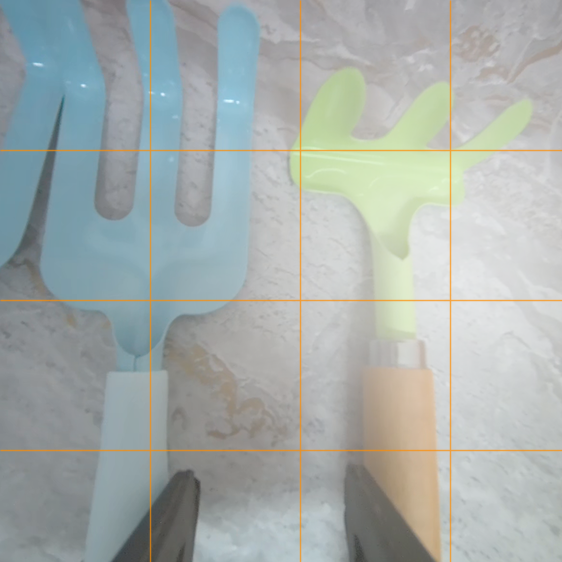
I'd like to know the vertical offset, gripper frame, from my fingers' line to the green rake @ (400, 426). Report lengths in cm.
0.8 cm up
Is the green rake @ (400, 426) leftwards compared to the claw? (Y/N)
N
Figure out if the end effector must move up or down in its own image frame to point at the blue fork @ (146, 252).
Up
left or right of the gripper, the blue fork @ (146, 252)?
Left
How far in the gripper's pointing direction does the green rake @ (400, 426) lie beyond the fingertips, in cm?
1.1 cm
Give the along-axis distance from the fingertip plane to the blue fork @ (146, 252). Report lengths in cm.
3.8 cm
